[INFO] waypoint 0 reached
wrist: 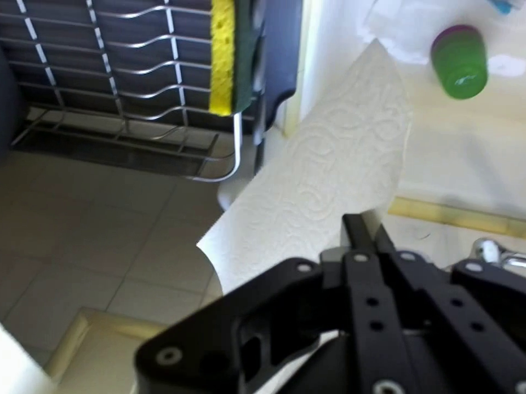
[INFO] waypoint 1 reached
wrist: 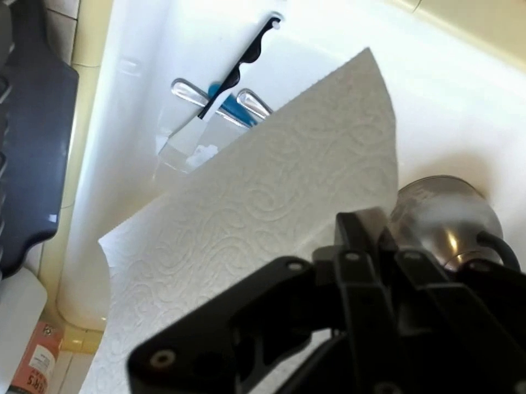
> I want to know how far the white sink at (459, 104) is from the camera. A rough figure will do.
It's roughly 57 cm from the lens.
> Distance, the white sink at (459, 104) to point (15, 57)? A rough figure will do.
roughly 54 cm
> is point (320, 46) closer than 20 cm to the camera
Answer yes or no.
No
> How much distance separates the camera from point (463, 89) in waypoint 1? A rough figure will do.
Approximately 56 cm.
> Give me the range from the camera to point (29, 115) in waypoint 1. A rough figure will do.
Somewhere near 31 cm.
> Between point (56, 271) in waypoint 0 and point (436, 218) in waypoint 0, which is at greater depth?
Point (436, 218) in waypoint 0, I'd say.
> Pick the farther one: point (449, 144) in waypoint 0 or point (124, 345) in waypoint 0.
It's point (449, 144) in waypoint 0.
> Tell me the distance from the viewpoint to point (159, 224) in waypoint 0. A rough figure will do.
Roughly 59 cm.
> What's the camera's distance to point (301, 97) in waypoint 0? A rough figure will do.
I'd say 53 cm.
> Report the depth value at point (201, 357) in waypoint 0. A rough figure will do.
Looks like 9 cm.
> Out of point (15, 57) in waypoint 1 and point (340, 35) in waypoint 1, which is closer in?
It looks like point (15, 57) in waypoint 1 is nearer.
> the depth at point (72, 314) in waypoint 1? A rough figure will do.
It's roughly 52 cm from the lens.
